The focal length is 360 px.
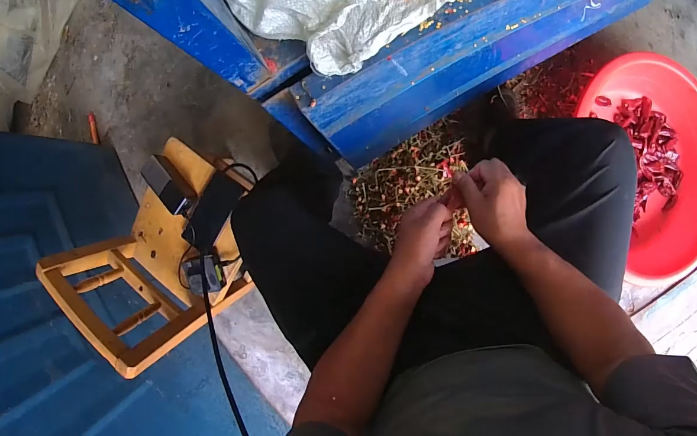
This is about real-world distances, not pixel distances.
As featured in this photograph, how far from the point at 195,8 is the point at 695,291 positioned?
1.574 m

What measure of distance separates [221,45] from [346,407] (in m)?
0.394

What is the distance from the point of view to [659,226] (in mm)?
864

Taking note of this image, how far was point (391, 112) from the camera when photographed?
52.5cm

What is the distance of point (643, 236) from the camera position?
2.891 ft

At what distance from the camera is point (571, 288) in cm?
37.1

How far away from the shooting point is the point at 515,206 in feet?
1.437

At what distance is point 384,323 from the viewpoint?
428 millimetres

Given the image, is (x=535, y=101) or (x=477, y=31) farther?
(x=535, y=101)

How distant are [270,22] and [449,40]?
0.225m

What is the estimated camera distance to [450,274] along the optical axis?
96.2cm

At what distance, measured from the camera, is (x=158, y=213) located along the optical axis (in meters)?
0.717

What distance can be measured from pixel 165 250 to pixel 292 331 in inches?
16.01

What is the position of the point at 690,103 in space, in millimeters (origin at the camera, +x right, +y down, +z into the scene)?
(1015, -348, 687)

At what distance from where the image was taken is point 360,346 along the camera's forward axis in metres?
0.421

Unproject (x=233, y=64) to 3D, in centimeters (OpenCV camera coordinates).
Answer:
(-11.7, -14.5, 31.8)

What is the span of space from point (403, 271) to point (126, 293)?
75.6cm

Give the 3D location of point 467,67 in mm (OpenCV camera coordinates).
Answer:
(180, -237, 514)

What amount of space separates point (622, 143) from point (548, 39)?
0.881 ft
